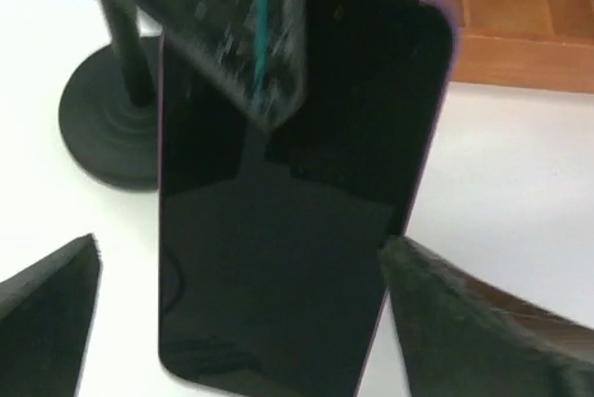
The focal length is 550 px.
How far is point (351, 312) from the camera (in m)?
0.166
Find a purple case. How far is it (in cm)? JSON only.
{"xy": [289, 197], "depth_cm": 15.2}
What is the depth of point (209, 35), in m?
0.127
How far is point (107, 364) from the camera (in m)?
0.303
